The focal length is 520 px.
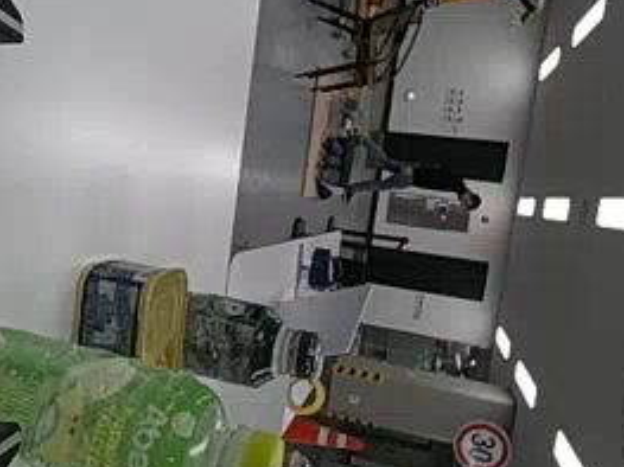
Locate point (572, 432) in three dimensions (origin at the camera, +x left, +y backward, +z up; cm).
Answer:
(-259.6, -532.1, -199.8)

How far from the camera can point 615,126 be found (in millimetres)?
5519

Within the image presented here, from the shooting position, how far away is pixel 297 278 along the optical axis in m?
1.432

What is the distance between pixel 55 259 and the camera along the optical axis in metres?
0.286

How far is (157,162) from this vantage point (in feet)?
1.264

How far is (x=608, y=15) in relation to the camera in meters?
6.398

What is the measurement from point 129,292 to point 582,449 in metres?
5.744

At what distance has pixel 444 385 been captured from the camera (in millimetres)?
8244

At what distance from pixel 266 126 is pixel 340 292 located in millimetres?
2722

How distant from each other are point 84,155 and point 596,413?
5.505 meters

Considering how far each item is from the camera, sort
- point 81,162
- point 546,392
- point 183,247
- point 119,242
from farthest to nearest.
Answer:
point 546,392 > point 183,247 > point 119,242 > point 81,162

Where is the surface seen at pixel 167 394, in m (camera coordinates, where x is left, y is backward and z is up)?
(0.061, -0.210, -0.068)

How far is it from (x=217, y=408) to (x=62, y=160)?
16.6 centimetres

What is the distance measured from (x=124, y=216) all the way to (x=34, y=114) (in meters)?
0.109

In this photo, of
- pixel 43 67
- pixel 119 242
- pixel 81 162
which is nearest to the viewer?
pixel 43 67

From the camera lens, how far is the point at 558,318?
21.097 feet

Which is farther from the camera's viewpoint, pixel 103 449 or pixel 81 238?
pixel 81 238

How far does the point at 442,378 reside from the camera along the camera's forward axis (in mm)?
8472

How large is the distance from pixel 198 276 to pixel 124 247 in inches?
5.54

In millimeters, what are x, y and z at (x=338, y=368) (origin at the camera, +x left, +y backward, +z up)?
(-407, -8404, -2201)

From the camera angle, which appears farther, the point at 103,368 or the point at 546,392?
the point at 546,392

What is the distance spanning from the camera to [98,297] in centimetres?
30.3
